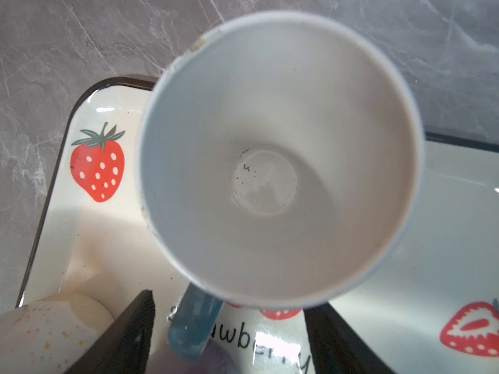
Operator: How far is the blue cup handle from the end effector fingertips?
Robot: 23 millimetres
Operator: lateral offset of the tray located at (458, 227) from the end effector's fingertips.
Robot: Right 153 millimetres
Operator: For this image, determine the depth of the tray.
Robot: 140 millimetres
